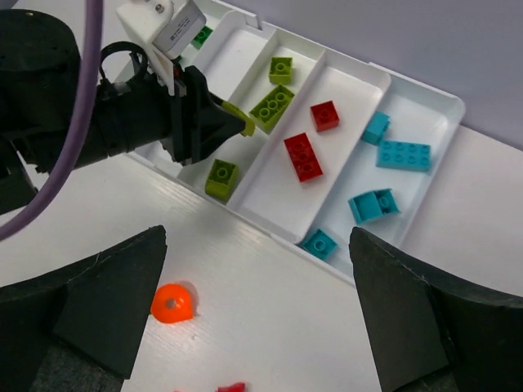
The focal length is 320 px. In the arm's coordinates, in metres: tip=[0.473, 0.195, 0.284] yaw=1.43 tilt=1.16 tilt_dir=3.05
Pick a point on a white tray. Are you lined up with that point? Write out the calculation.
White tray: at (425, 96)
Going straight down, the gripper lands at: (289, 267)
Gap right in the picture ≈ 0.187 m
Gap up in the picture ≈ 0.221 m
Picture right, in the arm's axes = (cos(yaw), sin(yaw)) = (cos(1.43), sin(1.43)) = (0.140, 0.990)
Picture up, in the arm's axes = (-sin(yaw), cos(yaw)) = (-0.990, 0.140)
Move = gap right * picture right + gap up * picture up = 0.187 * (0.140, 0.990) + 0.221 * (-0.990, 0.140) = (-0.193, 0.216) m
Goal = tip + move = (0.473, 0.195) + (-0.193, 0.216) = (0.280, 0.411) m
Distance to move = sqrt((-0.193)^2 + 0.216^2) = 0.290 m
Lined up (within 0.02 m)? 0.290 >= 0.02, so no
